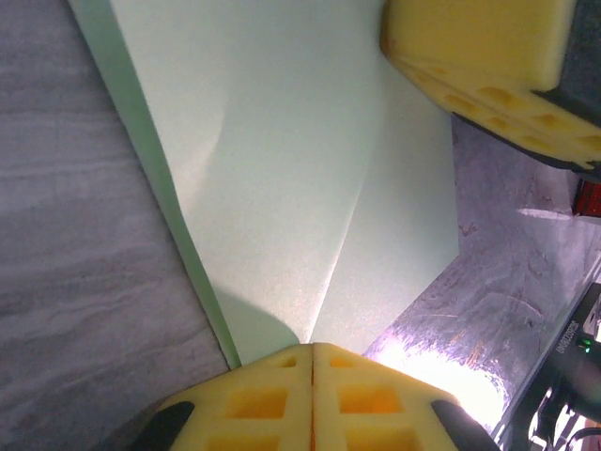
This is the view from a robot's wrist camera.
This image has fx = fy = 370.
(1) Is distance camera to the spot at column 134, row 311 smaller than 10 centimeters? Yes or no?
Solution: Yes
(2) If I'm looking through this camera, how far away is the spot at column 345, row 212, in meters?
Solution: 0.094
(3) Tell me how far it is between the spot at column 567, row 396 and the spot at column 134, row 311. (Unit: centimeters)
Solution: 35.1
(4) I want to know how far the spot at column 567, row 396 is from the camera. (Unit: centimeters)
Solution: 29.0
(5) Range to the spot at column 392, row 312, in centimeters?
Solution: 11.9
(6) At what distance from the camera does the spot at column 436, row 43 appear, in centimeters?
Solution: 8.0
